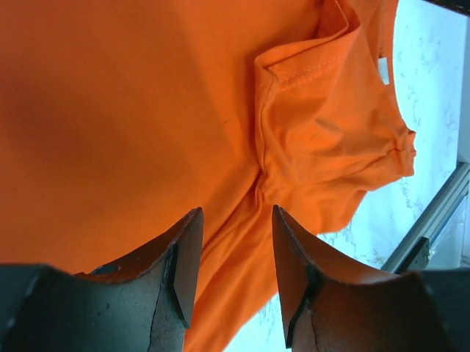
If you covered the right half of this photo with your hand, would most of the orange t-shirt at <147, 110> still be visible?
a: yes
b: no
a
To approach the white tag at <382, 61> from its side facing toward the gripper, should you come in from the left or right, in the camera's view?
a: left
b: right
a
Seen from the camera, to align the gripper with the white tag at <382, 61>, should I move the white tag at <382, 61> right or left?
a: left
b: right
a
